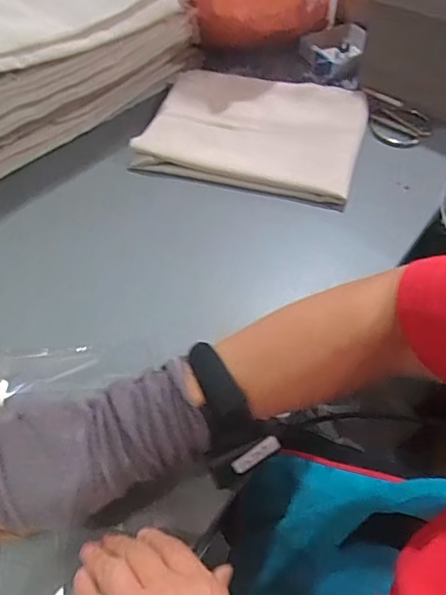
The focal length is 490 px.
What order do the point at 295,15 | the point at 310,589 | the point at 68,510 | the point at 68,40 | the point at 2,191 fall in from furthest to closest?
the point at 295,15, the point at 2,191, the point at 68,40, the point at 310,589, the point at 68,510

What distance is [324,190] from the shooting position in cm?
59.9

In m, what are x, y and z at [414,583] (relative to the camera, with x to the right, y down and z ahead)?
(0.115, 0.172, 0.298)

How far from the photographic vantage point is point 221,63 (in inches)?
31.38

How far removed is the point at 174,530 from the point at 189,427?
0.338 feet

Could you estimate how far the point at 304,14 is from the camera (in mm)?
753

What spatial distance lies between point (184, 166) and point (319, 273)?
0.749 feet

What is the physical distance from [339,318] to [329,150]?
372 mm

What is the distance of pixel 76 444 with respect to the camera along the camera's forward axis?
34.9 cm

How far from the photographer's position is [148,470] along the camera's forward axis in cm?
35.9

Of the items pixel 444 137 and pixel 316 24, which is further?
pixel 316 24

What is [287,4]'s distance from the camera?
2.376 feet

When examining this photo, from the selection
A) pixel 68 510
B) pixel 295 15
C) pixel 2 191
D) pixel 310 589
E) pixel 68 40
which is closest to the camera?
pixel 68 510

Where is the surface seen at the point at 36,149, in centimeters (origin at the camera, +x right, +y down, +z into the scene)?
(-25.0, -19.8, 65.5)

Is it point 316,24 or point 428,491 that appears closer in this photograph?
point 428,491

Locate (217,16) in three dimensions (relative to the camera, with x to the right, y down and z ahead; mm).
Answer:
(-8, -406, 697)

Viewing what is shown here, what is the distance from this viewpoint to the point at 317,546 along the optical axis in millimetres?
466

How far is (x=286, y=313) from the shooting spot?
36.6 cm

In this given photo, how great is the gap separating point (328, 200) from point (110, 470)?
0.408 meters

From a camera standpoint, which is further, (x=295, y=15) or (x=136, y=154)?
(x=295, y=15)

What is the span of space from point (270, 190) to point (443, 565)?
0.446m

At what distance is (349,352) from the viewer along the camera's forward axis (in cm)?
33.2

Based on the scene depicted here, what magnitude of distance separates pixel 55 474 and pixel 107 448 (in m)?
0.037
